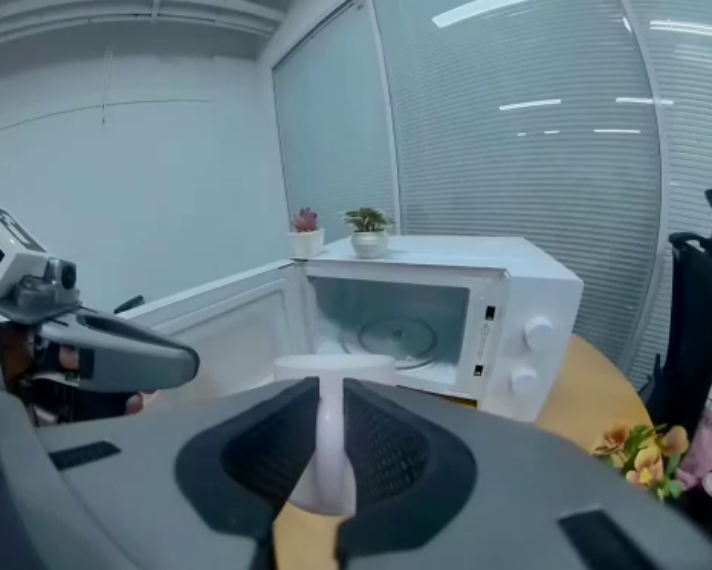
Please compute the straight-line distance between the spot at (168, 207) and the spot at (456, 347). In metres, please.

1.909 m.

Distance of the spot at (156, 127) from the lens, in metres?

1.114 m.

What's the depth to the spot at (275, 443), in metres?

0.074 m.

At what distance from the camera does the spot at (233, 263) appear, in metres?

1.697 m.

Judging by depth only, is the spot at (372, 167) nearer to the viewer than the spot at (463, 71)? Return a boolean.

False

